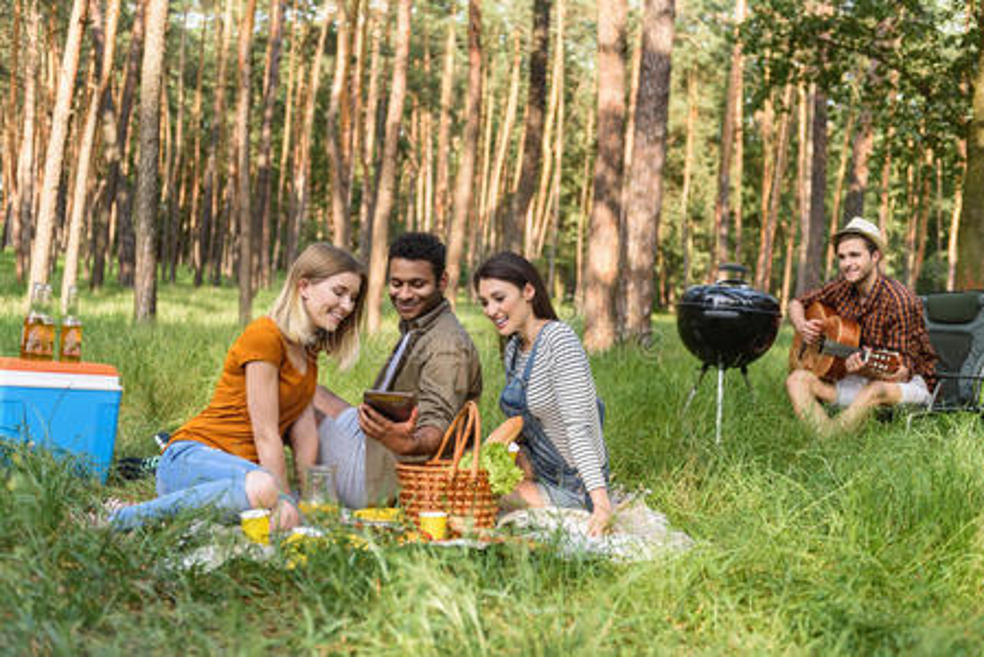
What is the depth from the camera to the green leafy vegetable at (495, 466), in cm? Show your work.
Opposite edges: (461, 469), (522, 469)
True span across the view ≈ 27.1 cm
Span in pixels = 522 - 461 = 61 px
Focal length ≈ 1000 px
Depth = focal length × true span / span in pixels = 1000 × 27.1 / 61 = 444.3 cm
